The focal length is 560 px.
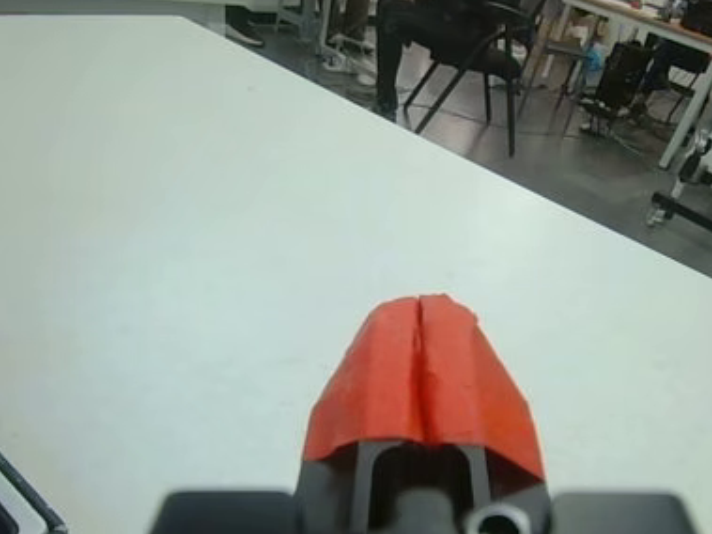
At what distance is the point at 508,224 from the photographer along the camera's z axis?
1.792 feet

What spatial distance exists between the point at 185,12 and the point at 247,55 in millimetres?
482

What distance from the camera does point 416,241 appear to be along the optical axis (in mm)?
481

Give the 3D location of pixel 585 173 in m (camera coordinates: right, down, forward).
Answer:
(1.362, -0.552, 3.339)

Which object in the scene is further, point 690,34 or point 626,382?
point 690,34

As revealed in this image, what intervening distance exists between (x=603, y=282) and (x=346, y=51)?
4647 millimetres

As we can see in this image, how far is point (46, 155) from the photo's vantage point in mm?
500

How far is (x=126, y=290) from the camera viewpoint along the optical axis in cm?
35.9

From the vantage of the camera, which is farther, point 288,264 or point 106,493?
point 288,264

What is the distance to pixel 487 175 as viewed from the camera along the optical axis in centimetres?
64.9

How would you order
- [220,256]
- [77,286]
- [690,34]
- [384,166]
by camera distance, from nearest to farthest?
[77,286] → [220,256] → [384,166] → [690,34]

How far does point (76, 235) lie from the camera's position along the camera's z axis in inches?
15.87

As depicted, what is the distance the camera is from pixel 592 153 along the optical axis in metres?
3.74

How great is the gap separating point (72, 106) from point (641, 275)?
1.851 feet

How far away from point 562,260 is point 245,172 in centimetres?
29.8

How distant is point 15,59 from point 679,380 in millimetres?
738

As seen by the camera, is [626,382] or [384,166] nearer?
[626,382]

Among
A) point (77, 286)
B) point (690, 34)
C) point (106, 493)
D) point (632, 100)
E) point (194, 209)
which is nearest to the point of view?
point (106, 493)

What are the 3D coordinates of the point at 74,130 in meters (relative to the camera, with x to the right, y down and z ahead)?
(-0.246, -0.116, 0.548)

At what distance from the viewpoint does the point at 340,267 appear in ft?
1.39

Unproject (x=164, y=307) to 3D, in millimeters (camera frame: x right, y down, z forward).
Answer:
(-114, 25, 352)

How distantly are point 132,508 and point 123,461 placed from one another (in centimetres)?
2.6

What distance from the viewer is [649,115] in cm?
471.7
